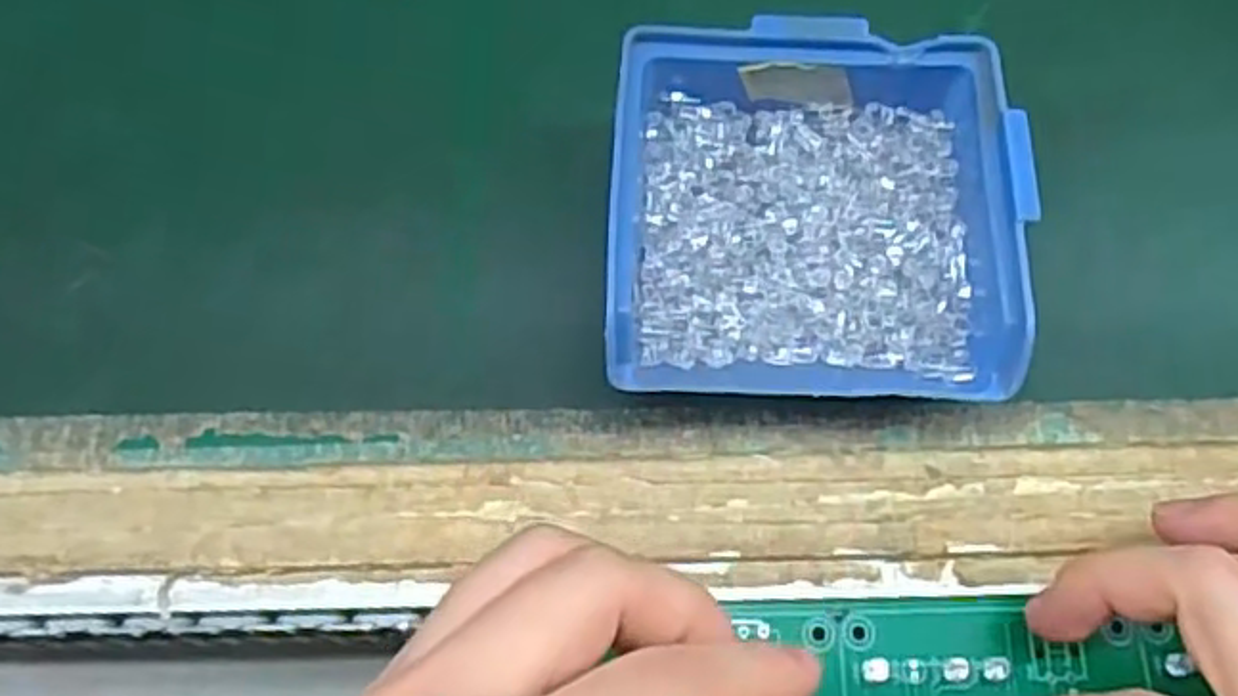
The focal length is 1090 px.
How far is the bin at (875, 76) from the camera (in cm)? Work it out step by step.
Endpoints: (608, 208), (1040, 208)
Real size ≈ 11.6 cm
Size in pixels = 1040 - 608 = 432 px
Depth = focal length * real size / size in pixels = 1090 * 11.6 / 432 = 29.3 cm
